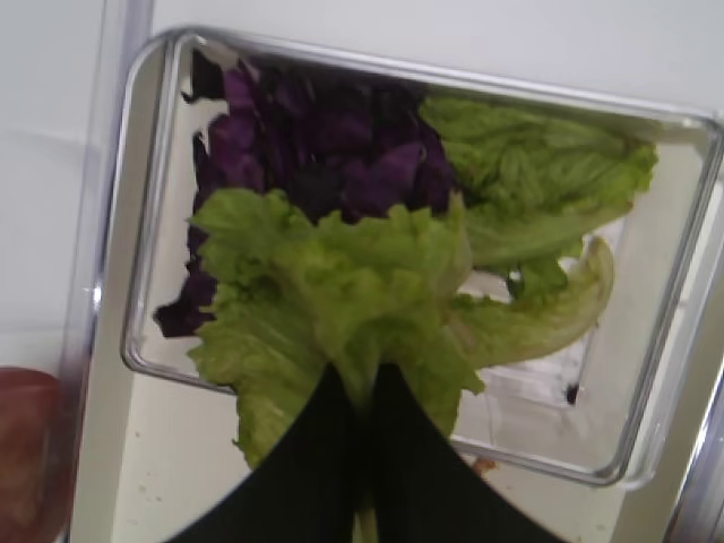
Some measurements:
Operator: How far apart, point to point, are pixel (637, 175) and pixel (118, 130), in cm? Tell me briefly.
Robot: The distance separating pixel (637, 175) and pixel (118, 130) is roughly 20.6 cm.
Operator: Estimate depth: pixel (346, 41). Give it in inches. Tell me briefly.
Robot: Looking through the camera, pixel (346, 41) is about 9.1 in away.
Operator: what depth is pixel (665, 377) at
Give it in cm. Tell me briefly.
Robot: Looking through the camera, pixel (665, 377) is about 23.3 cm away.
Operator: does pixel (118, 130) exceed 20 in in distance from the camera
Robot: No.
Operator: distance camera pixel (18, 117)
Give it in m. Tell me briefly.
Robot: Pixel (18, 117) lies at roughly 0.258 m from the camera.
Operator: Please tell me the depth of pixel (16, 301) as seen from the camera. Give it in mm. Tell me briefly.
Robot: Relative to the camera, pixel (16, 301) sits at a depth of 271 mm.
